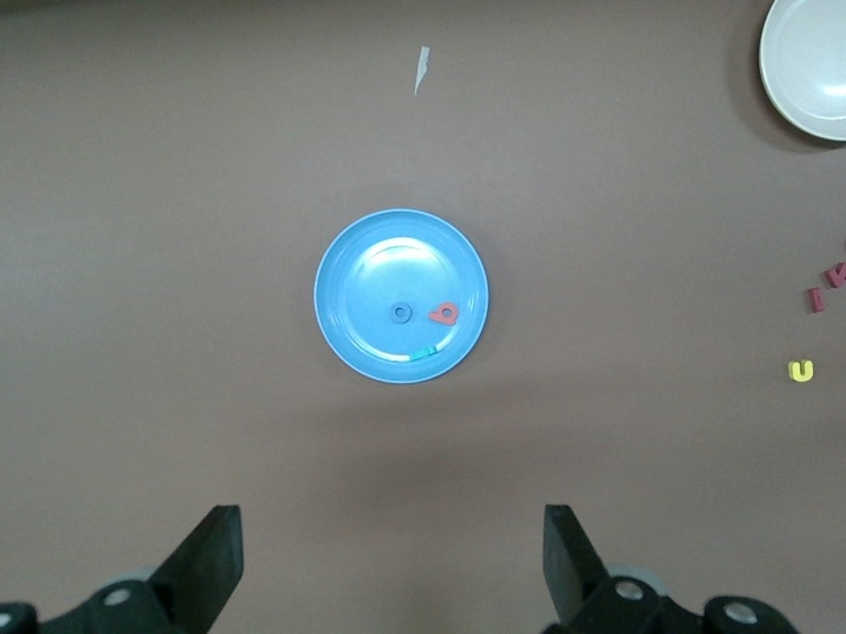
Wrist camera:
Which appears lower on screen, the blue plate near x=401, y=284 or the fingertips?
the fingertips
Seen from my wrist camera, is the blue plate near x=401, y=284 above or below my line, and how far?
up 6.8 cm
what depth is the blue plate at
59.9 cm
